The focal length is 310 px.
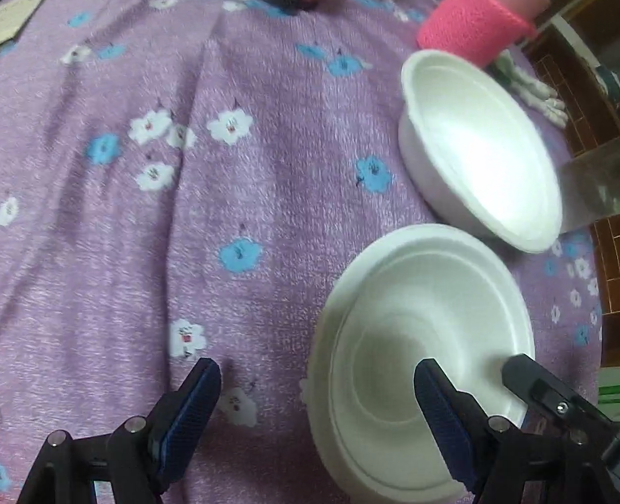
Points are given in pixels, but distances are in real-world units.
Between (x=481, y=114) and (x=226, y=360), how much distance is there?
0.842 feet

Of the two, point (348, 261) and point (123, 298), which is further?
point (348, 261)

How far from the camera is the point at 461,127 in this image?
0.221 meters

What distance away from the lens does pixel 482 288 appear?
0.144 m

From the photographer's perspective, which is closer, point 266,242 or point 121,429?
point 121,429

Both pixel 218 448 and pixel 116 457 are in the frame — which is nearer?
pixel 116 457

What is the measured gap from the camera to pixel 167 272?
13.6 cm

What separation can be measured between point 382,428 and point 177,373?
0.108m

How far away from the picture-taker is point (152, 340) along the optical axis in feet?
0.409

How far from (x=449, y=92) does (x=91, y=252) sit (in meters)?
0.261

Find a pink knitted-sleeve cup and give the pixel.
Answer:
(468, 24)

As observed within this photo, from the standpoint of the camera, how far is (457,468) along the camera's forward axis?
0.063m

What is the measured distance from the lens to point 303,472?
0.127m

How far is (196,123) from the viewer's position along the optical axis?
0.159m

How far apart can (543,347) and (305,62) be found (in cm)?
31.2

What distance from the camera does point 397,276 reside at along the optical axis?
0.148 meters

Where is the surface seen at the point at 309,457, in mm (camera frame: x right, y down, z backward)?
(-1, 104, -131)

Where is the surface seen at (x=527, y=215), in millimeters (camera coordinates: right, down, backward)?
(164, -32, -189)
